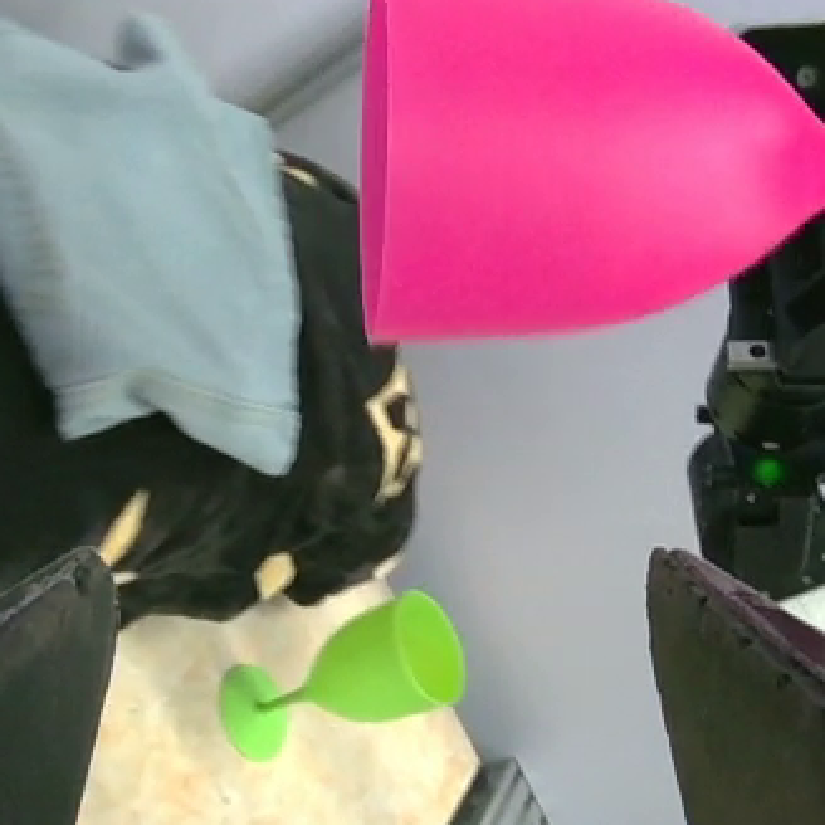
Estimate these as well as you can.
I want to know the distance between the gripper fingertips and the light blue cloth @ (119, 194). Answer: about 15.3 inches
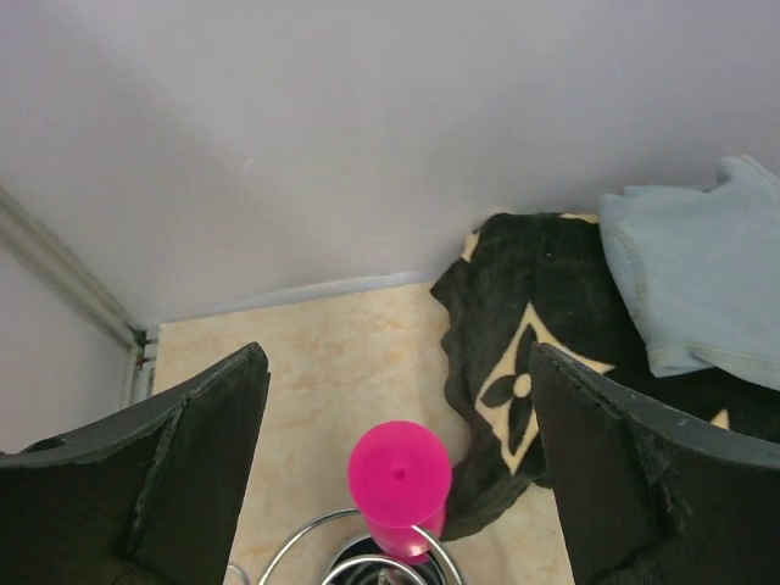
I want to know the distance between the gripper fingertips and the light blue cloth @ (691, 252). Answer: about 16.9 inches
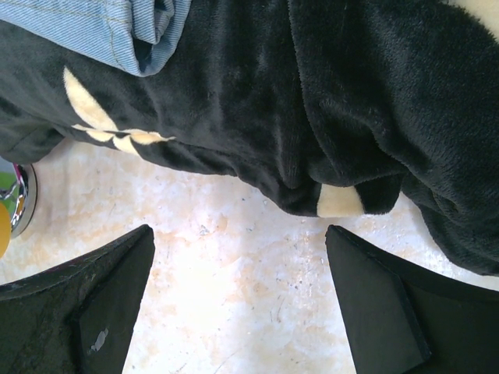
I want to know the distance between the gripper fingertips and the light blue cloth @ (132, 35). Answer: about 4.6 inches
